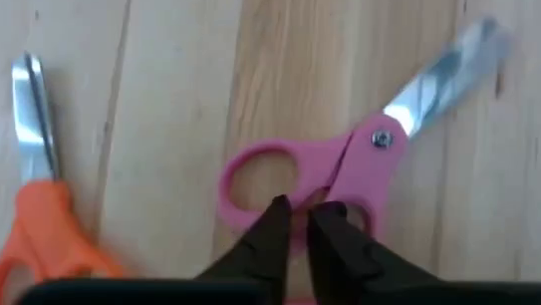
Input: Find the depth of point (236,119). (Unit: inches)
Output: approx. 4.3 inches
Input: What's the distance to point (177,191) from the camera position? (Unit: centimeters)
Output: approx. 11.0 centimeters
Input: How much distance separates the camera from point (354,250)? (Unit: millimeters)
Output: approx. 70 millimeters
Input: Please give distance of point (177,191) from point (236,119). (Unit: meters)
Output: approx. 0.032 meters
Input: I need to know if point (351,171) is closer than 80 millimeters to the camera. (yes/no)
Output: no
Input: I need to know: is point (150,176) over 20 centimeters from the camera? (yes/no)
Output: no
